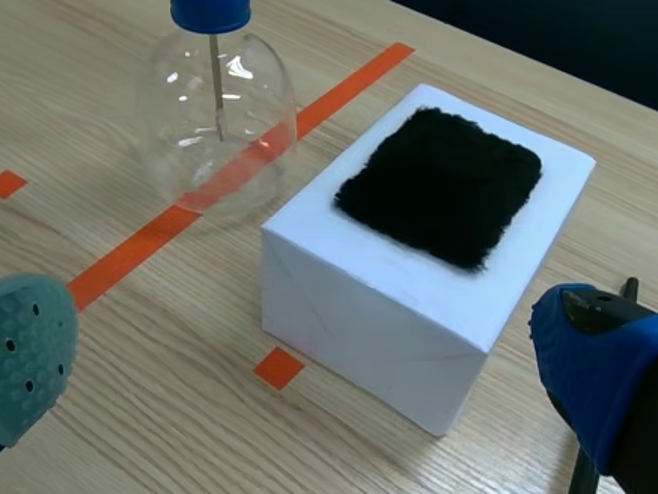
Camera distance of the point at 104,326? Answer in a sentence.
It's 12.4 in away.

Can you tell how far the point at 322,190 is from the camera? Tell me briefly.
Roughly 11.1 in from the viewpoint.

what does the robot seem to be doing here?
it looks like it's reaching to grasp a white box with a black fuzzy patch on top.

Could you estimate how far the point at 267,485 is from the camera? Answer in a sentence.
It's 10.4 in away.

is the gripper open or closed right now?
the gripper looks open, with its fingers spread apart.

is the white box at 393,297 nearer to camera compared to the point at 193,431
Yes

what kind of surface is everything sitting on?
it's a light wood-grain surface with strips of orange tape on it.

